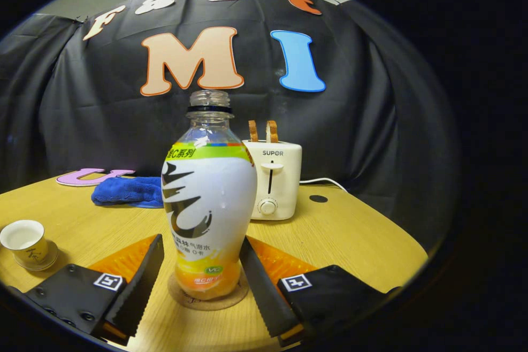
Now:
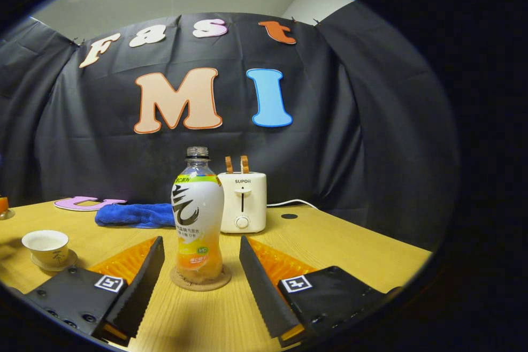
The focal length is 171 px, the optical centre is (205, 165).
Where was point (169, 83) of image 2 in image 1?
[180, 42]
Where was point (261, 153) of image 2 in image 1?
[290, 122]
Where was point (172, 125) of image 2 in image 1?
[184, 86]
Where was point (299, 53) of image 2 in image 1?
[327, 23]
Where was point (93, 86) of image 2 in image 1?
[98, 54]
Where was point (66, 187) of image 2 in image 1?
[72, 160]
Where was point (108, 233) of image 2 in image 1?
[106, 214]
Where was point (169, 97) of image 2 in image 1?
[180, 55]
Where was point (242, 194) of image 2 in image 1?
[270, 170]
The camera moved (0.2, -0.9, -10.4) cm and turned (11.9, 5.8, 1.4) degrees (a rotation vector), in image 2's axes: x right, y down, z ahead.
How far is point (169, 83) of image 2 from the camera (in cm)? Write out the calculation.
Same point in image 1: (180, 42)
Lens distortion: too large to triangulate
Estimated depth ≈ 74.6 cm
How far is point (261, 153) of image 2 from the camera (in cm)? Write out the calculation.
Same point in image 1: (290, 122)
Lens distortion: too large to triangulate
Estimated depth ≈ 76.1 cm
